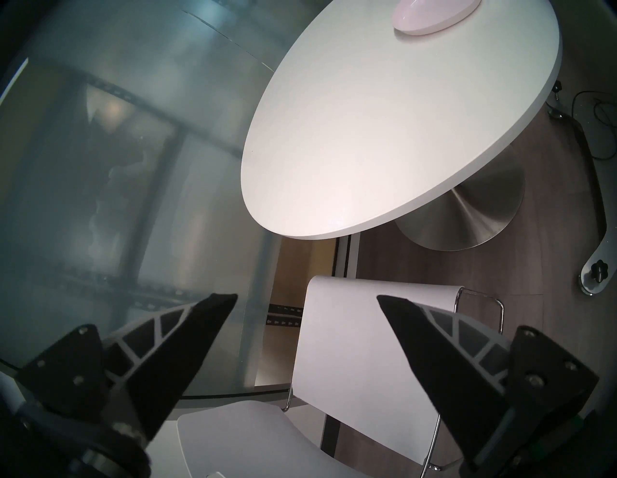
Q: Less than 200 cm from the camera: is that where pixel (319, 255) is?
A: yes
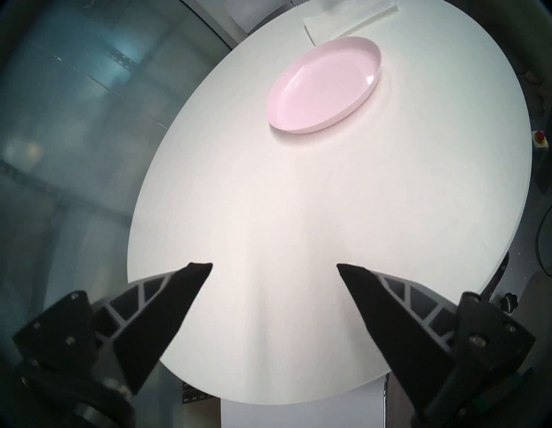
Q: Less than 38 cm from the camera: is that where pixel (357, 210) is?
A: yes
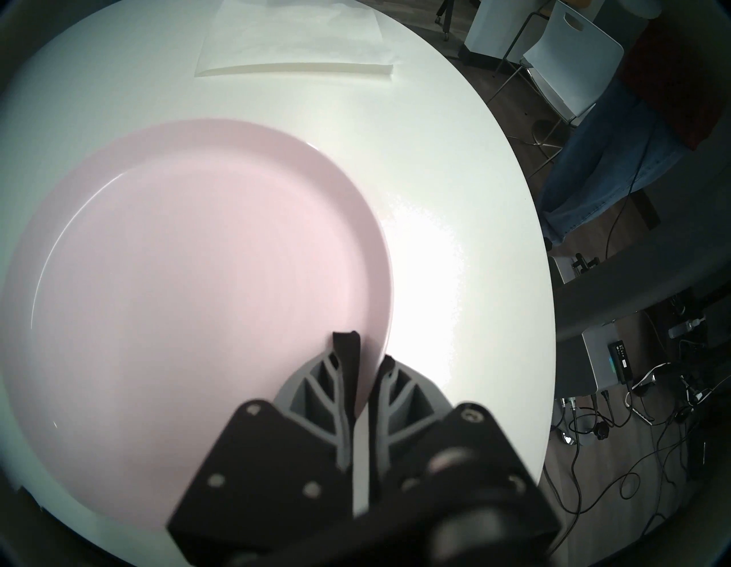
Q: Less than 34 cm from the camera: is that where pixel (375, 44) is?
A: yes
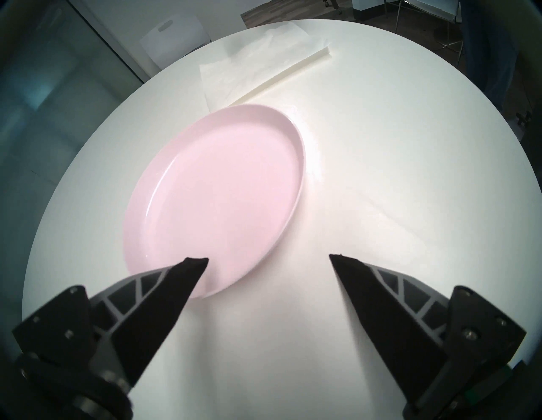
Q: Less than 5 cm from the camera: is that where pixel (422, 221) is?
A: no
